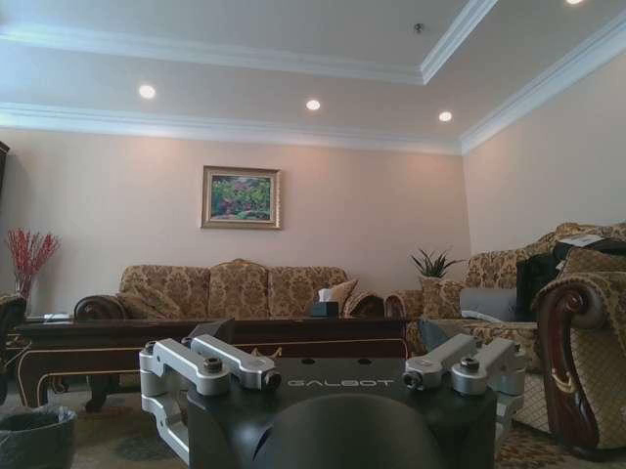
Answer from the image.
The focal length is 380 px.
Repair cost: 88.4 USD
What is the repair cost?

The repair cost is 88.4 USD.

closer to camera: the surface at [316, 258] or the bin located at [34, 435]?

bin located at [34, 435]

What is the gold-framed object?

It is a painting.

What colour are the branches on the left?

The branches are red.

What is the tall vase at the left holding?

The vase is holding a bunch of thin branches.

